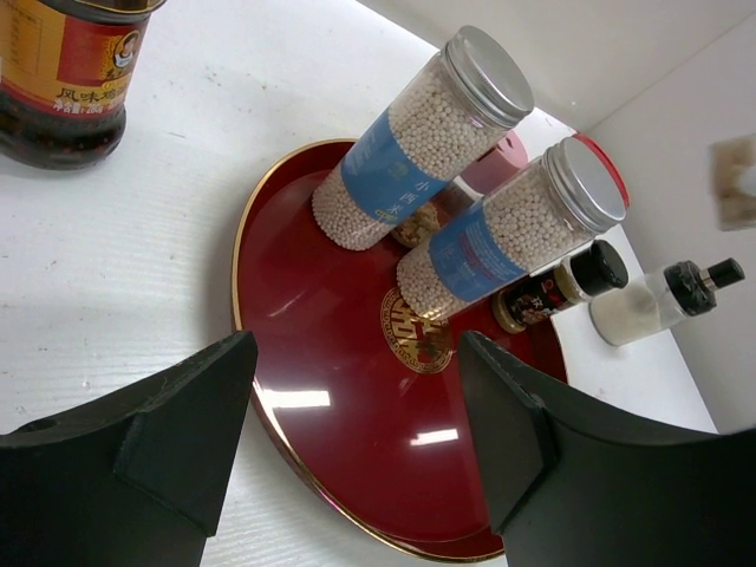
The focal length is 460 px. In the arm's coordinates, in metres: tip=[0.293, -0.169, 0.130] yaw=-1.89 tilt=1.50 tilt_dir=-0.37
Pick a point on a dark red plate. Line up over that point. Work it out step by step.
Dark red plate: pixel (358, 395)
Where the gripper would land: (219, 430)
Error right in the image: about 0.082 m
Error up in the image: about 0.036 m
Image right, in the arm's axes = (cos(yaw), sin(yaw)) = (cos(-1.89), sin(-1.89)) = (-0.314, -0.949)
Image up, in the arm's axes = (-sin(yaw), cos(yaw)) = (0.949, -0.314)
Move = error right * image right + error up * image up = 0.082 * (-0.314, -0.949) + 0.036 * (0.949, -0.314) = (0.008, -0.089) m
New position = tip + move = (0.293, -0.169) + (0.008, -0.089) = (0.301, -0.258) m
Length of the move = sqrt(0.008^2 + (-0.089)^2) = 0.089 m
Lined up to begin with (within 0.02 m)? 0.089 >= 0.02, so no
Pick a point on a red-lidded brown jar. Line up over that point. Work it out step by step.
Red-lidded brown jar: pixel (69, 52)
Where the gripper would land: (219, 430)
Error right in the image: about -0.113 m
Error up in the image: about 0.106 m
Image right, in the arm's axes = (cos(yaw), sin(yaw)) = (cos(-1.89), sin(-1.89)) = (-0.314, -0.949)
Image up, in the arm's axes = (-sin(yaw), cos(yaw)) = (0.949, -0.314)
Move = error right * image right + error up * image up = -0.113 * (-0.314, -0.949) + 0.106 * (0.949, -0.314) = (0.136, 0.074) m
New position = tip + move = (0.293, -0.169) + (0.136, 0.074) = (0.429, -0.095) m
Length of the move = sqrt(0.136^2 + 0.074^2) = 0.155 m
Lined up to begin with (within 0.02 m)? 0.155 >= 0.02, so no
